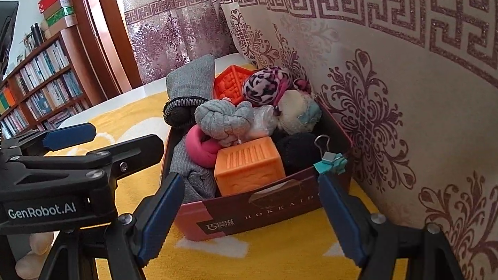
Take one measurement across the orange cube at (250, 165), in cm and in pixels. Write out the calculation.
Physical size ≈ 5.5 cm
Opposite edges: (214, 175), (280, 157)
Size in the image = √((280 - 214)² + (175 - 157)²) = 68 px
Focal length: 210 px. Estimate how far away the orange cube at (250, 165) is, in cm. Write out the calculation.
Depth = focal length · physical size / size in the image = 210 · 5.5 / 68 = 17.0 cm
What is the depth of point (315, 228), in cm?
17.3
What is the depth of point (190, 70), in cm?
26.4
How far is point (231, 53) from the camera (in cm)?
73.5
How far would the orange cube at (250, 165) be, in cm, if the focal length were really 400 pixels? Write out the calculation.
Depth = focal length · physical size / size in the image = 400 · 5.5 / 68 = 32.4 cm
